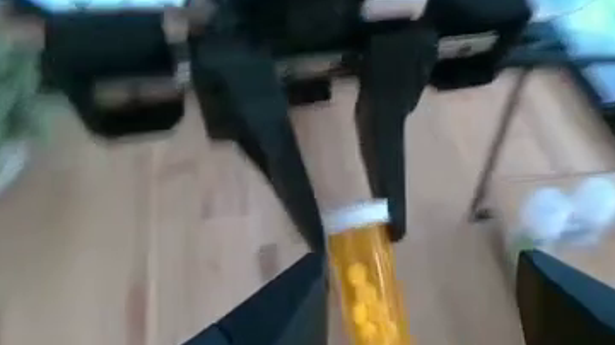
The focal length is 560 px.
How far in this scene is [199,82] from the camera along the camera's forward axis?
0.210 metres

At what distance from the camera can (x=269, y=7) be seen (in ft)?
0.706

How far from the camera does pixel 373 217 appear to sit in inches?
8.01

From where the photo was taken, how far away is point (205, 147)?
57.3 cm

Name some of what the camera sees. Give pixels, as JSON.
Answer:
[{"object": "orange medicine bottle", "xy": [369, 299]}]

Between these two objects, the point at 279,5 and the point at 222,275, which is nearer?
the point at 279,5

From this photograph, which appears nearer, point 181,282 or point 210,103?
point 210,103

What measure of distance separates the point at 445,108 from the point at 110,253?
1.238ft

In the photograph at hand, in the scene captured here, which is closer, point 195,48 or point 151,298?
point 195,48

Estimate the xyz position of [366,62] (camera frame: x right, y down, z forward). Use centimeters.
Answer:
(2.4, -4.5, 22.4)

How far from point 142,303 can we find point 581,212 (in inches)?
13.80

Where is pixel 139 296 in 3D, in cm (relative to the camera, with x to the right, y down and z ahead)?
(-13.1, 9.8, 45.9)

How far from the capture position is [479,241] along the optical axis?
19.60 inches

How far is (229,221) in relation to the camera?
51.2 centimetres

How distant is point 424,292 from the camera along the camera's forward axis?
0.462 m

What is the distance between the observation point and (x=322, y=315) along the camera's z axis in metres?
0.094

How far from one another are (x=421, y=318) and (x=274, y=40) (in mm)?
305

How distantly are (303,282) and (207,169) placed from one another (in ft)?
1.555
